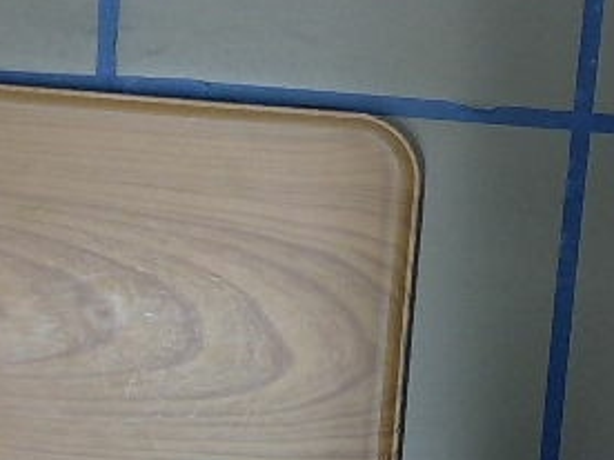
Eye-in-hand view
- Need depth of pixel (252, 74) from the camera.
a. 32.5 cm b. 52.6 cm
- b.
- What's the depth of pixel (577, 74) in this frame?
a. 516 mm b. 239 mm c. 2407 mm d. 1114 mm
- a.
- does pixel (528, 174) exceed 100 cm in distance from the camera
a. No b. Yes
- a.
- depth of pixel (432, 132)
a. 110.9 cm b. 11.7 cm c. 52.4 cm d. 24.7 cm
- c.
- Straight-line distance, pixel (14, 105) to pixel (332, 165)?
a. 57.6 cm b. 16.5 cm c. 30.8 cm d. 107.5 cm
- b.
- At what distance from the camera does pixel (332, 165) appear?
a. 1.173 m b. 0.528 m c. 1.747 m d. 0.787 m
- b.
